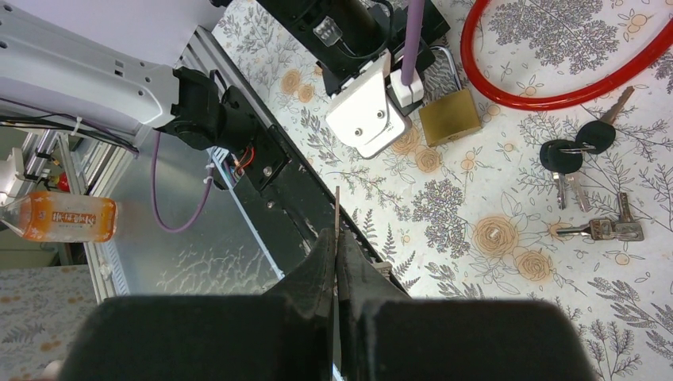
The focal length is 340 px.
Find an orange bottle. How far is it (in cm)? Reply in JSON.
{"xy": [67, 218], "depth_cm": 66.3}
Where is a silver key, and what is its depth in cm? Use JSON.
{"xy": [607, 230], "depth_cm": 28.1}
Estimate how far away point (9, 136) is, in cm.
112.1
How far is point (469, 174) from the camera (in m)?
0.353
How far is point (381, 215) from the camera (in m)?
0.401
